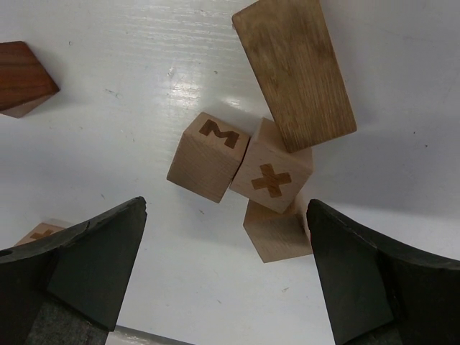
With y measured downward from the top of the image, whose center has the lower y number, the tan block at <210, 154> or the darker oblong wood block at <27, 85>?
[1] the darker oblong wood block [2] the tan block
Answer:
1
Does nudging the darker oblong wood block at <27, 85> on its left side, as the camera sees it, move it closer or farther, relative to the tan block at <210, 154>?
[1] farther [2] closer
Answer:
2
Discarding the one that sits higher in the picture, which of the darker oblong wood block at <27, 85> or the tan block at <210, 154> is kept?
[1] the darker oblong wood block [2] the tan block
Answer:
2
Which thirds line would the darker oblong wood block at <27, 85> have to cross the centre of the frame to reach: left or right?
[1] left [2] right
Answer:
2
